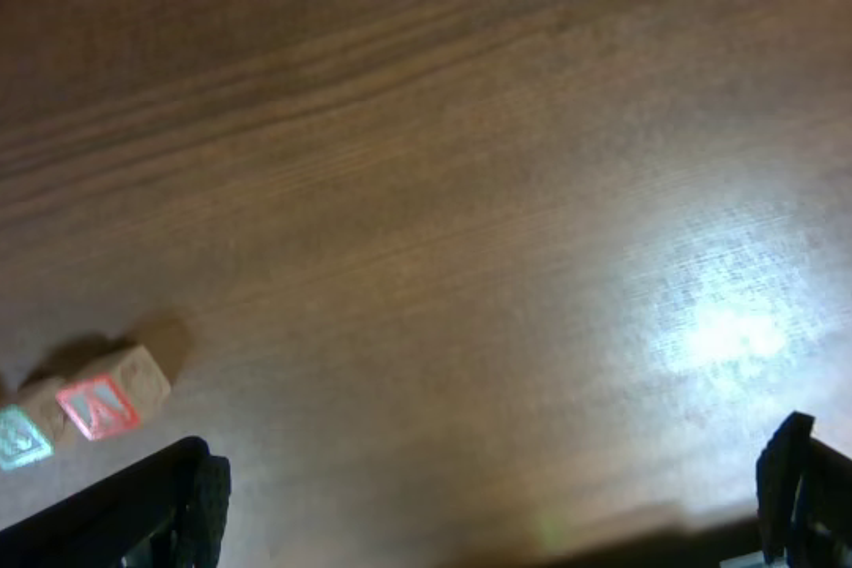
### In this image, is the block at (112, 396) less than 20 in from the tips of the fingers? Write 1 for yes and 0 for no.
1

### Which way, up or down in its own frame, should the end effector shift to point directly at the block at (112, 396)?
down

